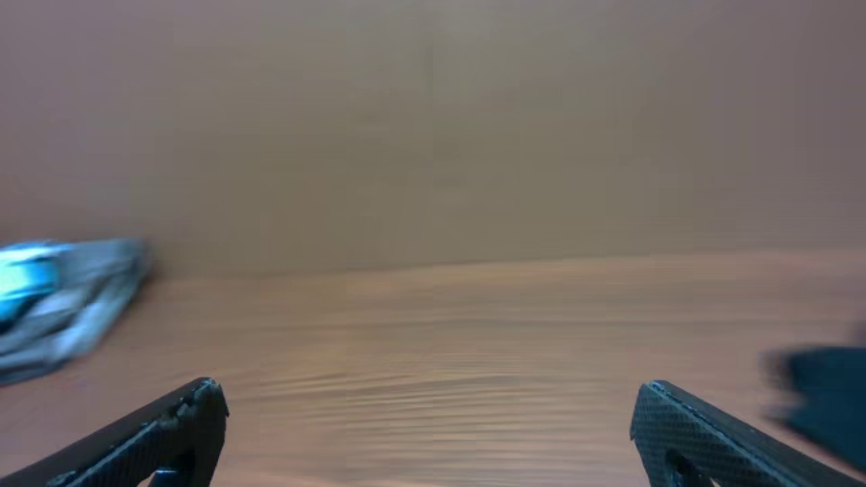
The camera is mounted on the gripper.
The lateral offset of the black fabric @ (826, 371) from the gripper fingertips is 0.31 metres to the right.
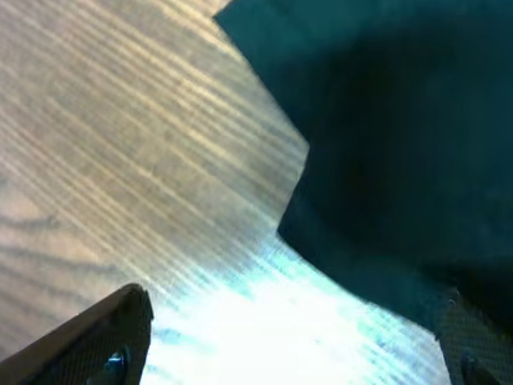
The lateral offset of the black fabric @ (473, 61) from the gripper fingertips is 0.05 metres to the right.
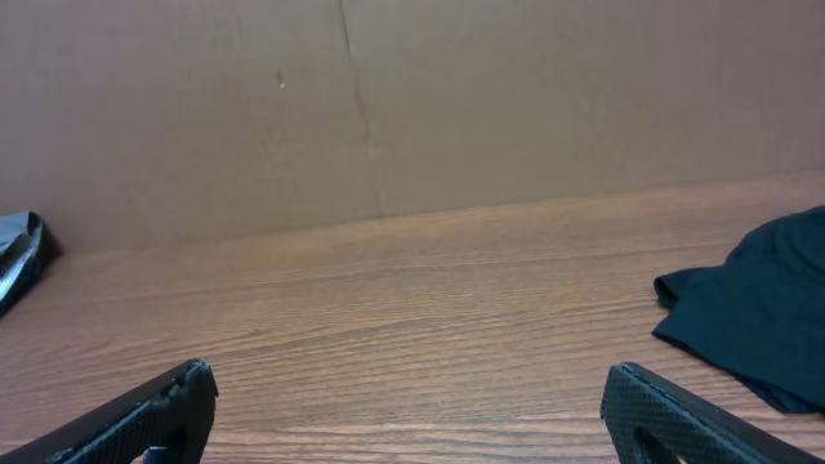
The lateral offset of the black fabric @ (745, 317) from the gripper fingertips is 0.27 metres to the right.
